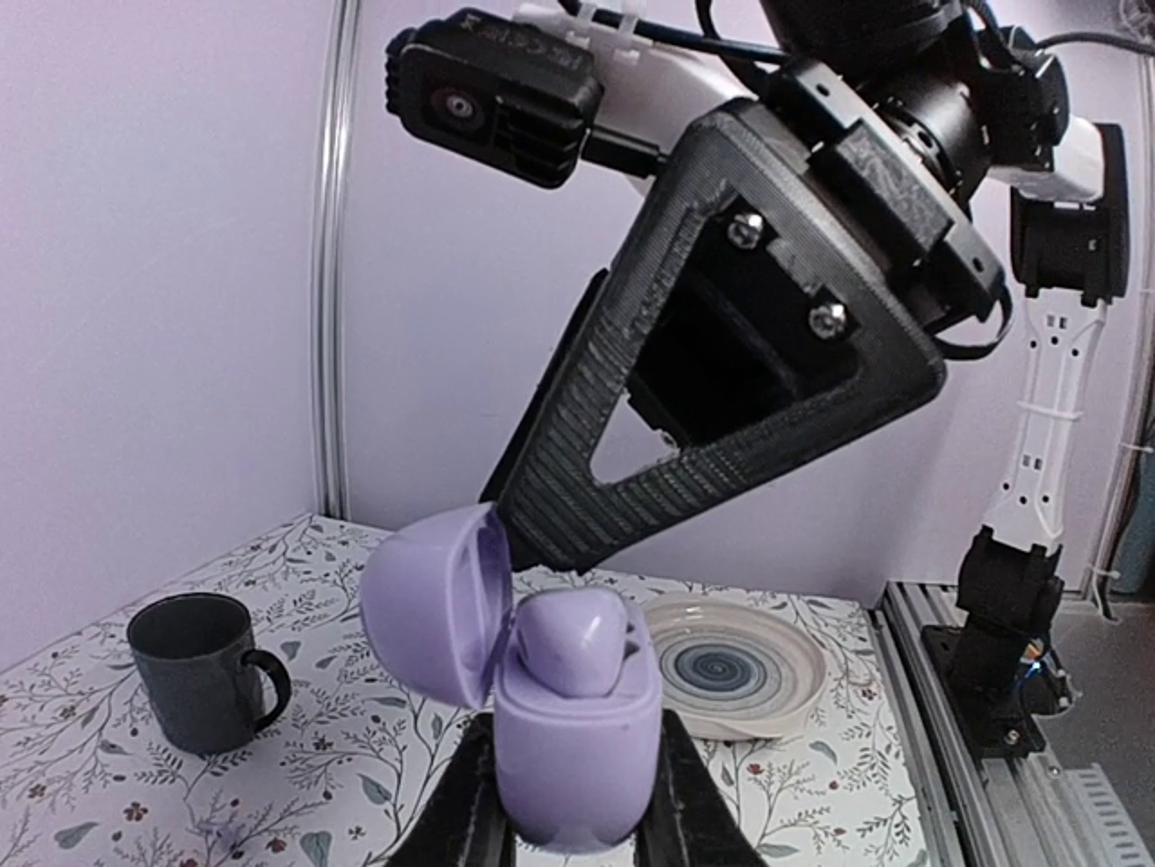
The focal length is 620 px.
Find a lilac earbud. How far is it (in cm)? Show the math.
Location: (571, 631)
Edge pixels: (518, 643), (627, 643)
Size in the image = 627 - 518 = 109 px
True size ≈ 1.2 cm
Depth = focal length · true size / size in the image = 620 · 1.2 / 109 = 6.8 cm
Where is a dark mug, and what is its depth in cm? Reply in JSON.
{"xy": [210, 631], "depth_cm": 37.9}
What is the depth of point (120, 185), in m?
0.433
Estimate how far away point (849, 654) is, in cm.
50.5
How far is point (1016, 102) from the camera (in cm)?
15.2
